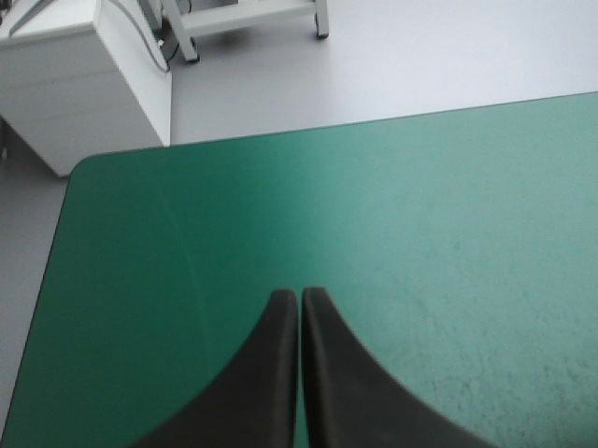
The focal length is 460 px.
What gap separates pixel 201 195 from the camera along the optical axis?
0.556 meters

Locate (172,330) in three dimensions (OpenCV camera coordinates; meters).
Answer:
(-0.123, 0.131, 0.466)

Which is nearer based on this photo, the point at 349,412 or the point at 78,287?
the point at 349,412

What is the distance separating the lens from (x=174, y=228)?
1.758ft

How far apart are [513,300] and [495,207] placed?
0.105 meters

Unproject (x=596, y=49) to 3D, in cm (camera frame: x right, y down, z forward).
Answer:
(148.9, -74.6, 230.2)

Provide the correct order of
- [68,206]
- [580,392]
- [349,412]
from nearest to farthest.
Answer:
[349,412]
[580,392]
[68,206]

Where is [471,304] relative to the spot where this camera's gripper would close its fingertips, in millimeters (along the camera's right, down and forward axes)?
(168, 69, 327)

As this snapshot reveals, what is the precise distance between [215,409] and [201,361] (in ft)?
1.330

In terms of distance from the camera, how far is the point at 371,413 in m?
0.066

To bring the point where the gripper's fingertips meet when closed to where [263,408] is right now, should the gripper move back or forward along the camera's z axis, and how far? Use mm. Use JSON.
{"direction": "back", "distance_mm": 53}

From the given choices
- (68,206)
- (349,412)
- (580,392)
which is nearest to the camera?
(349,412)

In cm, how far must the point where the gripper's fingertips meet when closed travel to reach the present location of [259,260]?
38.4

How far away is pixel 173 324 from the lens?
47.0 centimetres

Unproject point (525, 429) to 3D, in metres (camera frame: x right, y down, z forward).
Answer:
(0.191, 0.191, 0.387)

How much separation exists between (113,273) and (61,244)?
8.3 centimetres

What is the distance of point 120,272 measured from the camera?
1.676 feet

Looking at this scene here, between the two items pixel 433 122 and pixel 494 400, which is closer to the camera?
pixel 494 400

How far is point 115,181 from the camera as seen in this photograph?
58.3 centimetres

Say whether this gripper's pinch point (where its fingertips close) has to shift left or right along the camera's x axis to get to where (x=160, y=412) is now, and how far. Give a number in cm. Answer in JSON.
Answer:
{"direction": "left", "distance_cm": 12.4}

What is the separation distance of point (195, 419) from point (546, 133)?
589 millimetres

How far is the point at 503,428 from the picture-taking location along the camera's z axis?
0.389 metres

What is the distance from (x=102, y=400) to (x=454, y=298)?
1.142ft

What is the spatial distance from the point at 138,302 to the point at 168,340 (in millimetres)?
56

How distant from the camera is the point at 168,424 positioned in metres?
0.064

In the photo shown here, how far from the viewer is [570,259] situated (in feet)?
1.515
